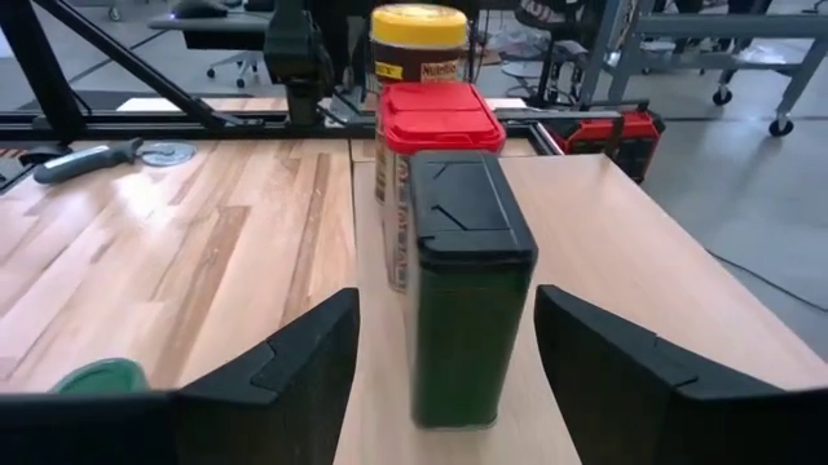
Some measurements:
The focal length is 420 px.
Question: How far apart are the fingertips and the boxy dark tin at pixel (x=459, y=304) (cm)? Leave out the unit.
Answer: 0.4

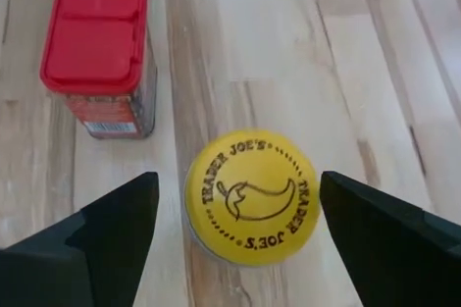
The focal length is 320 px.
Question: How far apart are the fingertips and the yellow jar (cm)? Leave out the unit.
Answer: 0.5

